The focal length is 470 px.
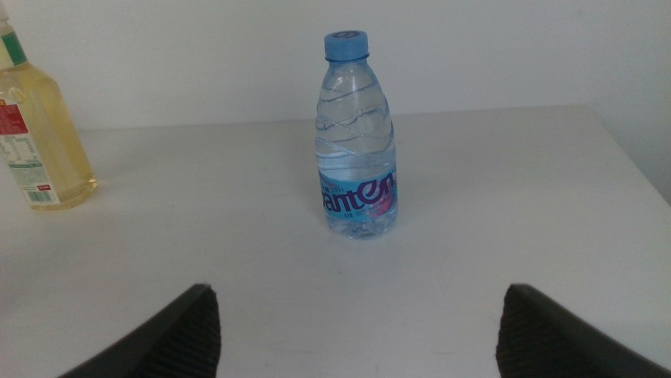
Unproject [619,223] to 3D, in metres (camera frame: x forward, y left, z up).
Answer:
(0.394, -0.234, -0.028)

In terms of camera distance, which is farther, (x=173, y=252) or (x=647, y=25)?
(x=647, y=25)

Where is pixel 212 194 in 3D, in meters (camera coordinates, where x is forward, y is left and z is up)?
(0.506, 0.132, -0.006)

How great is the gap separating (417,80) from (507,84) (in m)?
0.112

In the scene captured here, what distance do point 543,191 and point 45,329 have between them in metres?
0.435

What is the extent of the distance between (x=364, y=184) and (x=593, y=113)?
374mm

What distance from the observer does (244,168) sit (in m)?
0.551

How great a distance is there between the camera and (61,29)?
0.633m

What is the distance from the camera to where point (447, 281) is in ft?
1.166

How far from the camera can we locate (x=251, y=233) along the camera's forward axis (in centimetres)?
43.8

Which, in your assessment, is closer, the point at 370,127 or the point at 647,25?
the point at 370,127

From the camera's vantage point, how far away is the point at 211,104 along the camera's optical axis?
66.5 centimetres

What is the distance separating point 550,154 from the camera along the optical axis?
506 millimetres

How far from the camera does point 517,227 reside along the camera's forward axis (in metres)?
0.404

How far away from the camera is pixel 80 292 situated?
38.9cm

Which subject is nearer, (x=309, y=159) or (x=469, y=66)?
(x=309, y=159)

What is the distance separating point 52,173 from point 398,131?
386 mm

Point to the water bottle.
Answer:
[356,133]
